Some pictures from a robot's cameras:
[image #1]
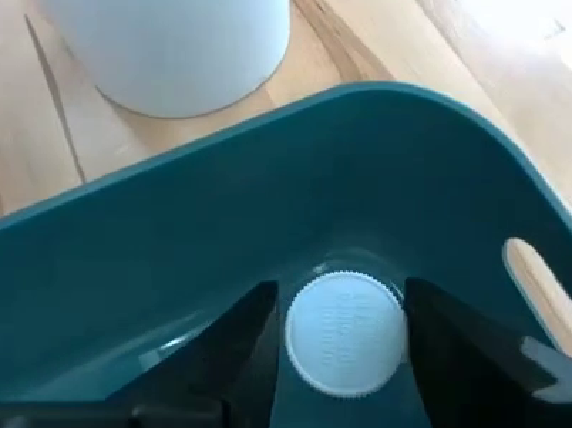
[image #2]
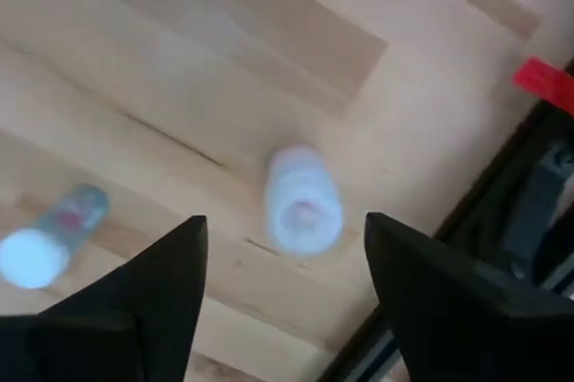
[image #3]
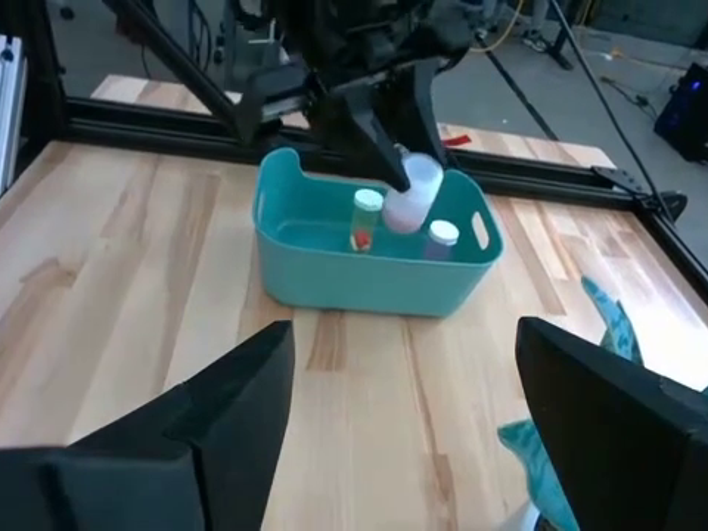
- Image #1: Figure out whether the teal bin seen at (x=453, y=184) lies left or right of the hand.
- The answer is right.
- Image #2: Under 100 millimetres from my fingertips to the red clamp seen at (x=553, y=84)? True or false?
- false
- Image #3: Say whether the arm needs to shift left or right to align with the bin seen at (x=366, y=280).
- Hmm, left.
